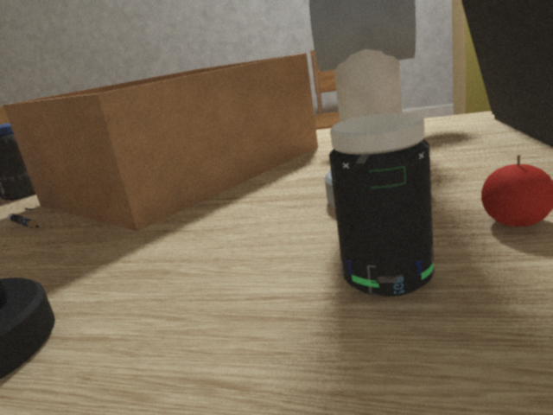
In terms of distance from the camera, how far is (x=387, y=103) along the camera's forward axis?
45.8 centimetres

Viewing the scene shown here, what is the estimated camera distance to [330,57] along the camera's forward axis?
0.449m

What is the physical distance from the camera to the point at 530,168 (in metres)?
0.382

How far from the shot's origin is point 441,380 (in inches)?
9.58

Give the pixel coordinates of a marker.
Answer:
(22, 220)

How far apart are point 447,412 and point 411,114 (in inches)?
7.73

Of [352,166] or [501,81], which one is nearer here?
[352,166]

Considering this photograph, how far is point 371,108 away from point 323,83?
7.705 ft

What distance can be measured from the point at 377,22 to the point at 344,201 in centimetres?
20.9

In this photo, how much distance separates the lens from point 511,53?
62.3 centimetres

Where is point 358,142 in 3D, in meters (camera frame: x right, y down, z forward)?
(0.054, -0.043, 0.288)

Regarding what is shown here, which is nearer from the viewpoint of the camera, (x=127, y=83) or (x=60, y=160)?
(x=60, y=160)

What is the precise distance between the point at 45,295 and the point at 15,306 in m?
0.026

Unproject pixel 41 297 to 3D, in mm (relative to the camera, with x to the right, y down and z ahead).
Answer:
(-187, 72, 345)

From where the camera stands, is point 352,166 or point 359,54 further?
point 359,54

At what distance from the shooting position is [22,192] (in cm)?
79.9

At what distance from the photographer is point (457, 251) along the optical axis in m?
0.375

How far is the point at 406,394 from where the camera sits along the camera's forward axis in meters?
0.238

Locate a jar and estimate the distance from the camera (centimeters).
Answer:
[383, 202], 29.5 centimeters
